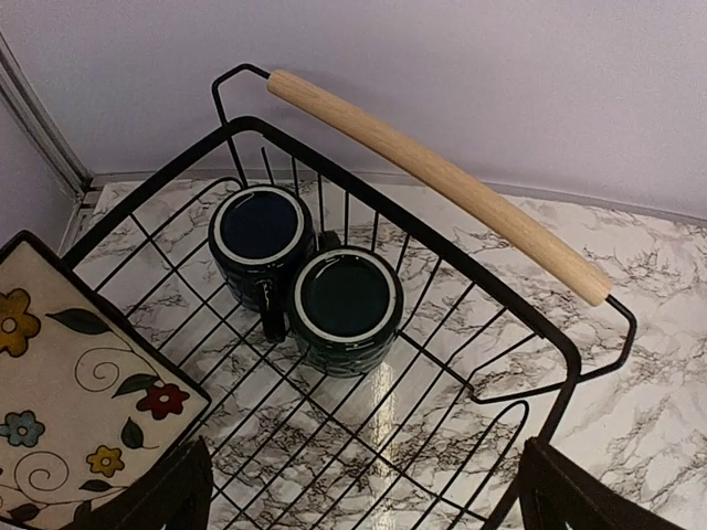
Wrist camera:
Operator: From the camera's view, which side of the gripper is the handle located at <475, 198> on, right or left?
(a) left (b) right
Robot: (b) right
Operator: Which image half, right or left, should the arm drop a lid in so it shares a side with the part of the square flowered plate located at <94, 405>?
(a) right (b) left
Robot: (b) left
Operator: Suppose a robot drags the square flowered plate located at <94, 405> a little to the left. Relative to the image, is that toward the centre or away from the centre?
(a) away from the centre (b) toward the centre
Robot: (a) away from the centre
